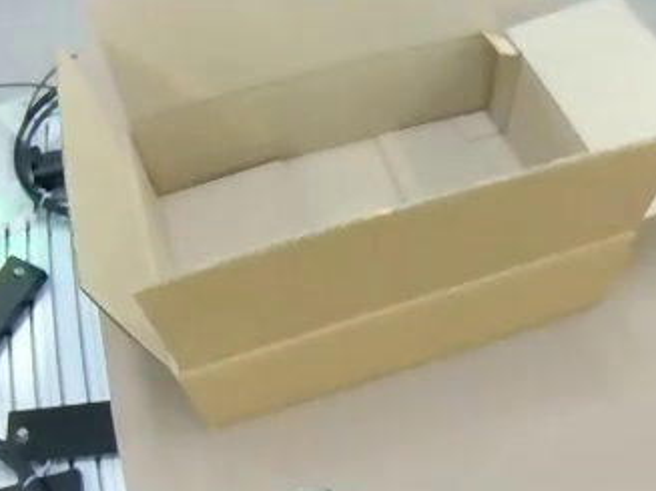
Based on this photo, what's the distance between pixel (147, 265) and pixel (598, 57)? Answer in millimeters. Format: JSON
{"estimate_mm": 415}
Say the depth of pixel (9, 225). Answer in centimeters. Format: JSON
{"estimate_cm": 87.7}
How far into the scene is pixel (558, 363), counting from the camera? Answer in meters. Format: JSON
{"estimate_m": 0.561}
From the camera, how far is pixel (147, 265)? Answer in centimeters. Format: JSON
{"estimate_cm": 51.5}
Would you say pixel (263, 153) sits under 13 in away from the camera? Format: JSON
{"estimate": false}
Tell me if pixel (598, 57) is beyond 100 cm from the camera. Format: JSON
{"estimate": false}
